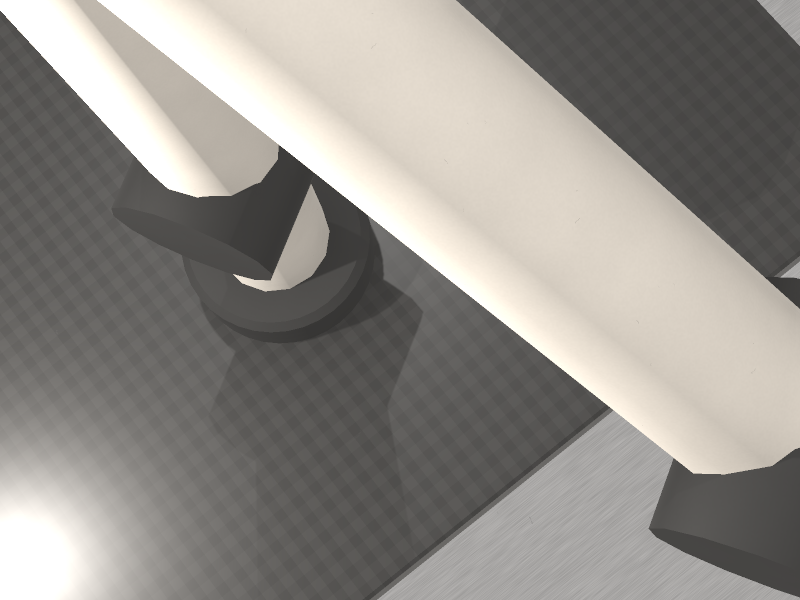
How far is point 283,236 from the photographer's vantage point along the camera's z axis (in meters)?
0.63

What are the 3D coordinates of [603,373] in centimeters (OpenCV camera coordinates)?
(5.3, 1.9, 40.0)

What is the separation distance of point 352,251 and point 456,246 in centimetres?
37.7

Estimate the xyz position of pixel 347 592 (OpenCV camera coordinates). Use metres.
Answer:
(-0.026, 0.142, 0.749)

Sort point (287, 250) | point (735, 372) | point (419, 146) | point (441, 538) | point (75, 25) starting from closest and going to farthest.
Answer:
point (419, 146) → point (735, 372) → point (75, 25) → point (287, 250) → point (441, 538)

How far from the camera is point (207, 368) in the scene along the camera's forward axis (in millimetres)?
780

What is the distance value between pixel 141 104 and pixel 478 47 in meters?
0.18

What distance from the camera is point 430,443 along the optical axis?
2.502 feet

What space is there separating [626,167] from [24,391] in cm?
47.4

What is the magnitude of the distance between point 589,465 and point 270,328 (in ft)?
2.73

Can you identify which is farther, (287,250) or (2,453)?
(2,453)

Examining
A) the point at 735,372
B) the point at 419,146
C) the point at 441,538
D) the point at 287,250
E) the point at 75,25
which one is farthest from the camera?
the point at 441,538

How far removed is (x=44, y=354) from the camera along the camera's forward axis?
788 millimetres

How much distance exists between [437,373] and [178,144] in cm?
26.1

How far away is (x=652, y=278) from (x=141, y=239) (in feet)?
1.50

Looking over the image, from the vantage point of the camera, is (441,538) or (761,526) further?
(441,538)

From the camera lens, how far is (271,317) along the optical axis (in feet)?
2.45

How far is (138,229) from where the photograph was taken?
2.121 feet

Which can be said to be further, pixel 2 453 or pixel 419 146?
pixel 2 453

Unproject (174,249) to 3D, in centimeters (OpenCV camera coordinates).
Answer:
(-9.7, -2.2, 66.0)

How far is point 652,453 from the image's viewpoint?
60.00 inches

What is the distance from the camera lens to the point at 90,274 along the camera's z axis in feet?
2.61

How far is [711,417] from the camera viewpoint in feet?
1.33
